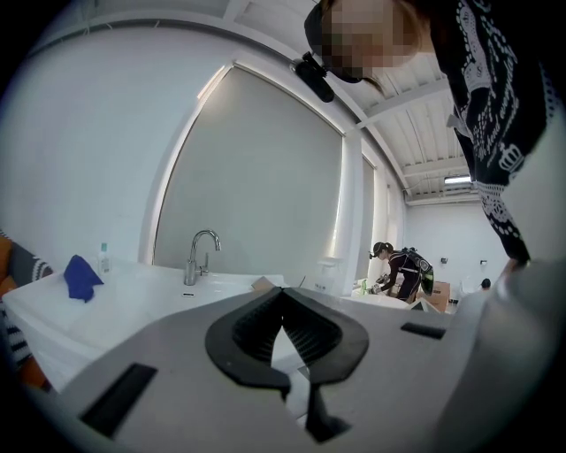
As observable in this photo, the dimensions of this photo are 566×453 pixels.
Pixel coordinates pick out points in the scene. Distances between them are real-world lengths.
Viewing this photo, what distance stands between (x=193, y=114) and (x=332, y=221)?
4.927 ft

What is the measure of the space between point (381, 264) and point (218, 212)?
248.5cm

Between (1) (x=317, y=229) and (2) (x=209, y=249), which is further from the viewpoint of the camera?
(1) (x=317, y=229)

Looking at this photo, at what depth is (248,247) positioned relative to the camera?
874 mm

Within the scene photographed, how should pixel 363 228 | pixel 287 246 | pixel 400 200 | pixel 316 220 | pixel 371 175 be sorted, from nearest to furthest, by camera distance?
1. pixel 287 246
2. pixel 316 220
3. pixel 363 228
4. pixel 371 175
5. pixel 400 200

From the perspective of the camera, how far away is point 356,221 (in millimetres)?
1343

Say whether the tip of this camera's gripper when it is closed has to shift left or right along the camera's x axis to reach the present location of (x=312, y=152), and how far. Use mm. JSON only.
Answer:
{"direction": "right", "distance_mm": 306}

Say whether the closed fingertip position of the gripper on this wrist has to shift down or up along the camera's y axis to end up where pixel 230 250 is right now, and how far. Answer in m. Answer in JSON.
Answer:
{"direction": "down", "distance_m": 0.114}

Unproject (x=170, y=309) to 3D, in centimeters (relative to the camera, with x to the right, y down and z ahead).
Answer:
(-41.7, 32.0, 36.6)

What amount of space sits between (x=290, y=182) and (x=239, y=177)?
1.376 feet

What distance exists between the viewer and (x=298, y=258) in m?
1.11

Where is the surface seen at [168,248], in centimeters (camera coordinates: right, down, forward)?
(-62.9, 13.3, 61.3)

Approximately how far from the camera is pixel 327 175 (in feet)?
4.34

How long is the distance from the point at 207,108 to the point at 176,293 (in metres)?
1.14

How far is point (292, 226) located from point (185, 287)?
823mm

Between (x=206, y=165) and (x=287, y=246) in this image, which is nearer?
(x=206, y=165)

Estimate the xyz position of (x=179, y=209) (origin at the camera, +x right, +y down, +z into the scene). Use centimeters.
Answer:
(-57.2, -8.7, 65.1)

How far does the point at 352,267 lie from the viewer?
130.6 cm

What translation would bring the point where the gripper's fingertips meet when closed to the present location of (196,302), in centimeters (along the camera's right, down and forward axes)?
(-34.1, 25.6, 32.5)

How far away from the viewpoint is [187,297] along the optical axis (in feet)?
1.40

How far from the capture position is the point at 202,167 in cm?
71.2

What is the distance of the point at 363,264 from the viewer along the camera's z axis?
1.76m

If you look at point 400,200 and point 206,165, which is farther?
point 400,200

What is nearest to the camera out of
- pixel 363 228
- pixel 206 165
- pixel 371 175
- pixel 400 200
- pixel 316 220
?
pixel 206 165

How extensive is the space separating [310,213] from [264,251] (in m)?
0.54

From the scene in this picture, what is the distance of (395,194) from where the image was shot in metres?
2.35

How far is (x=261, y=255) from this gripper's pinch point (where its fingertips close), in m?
0.84
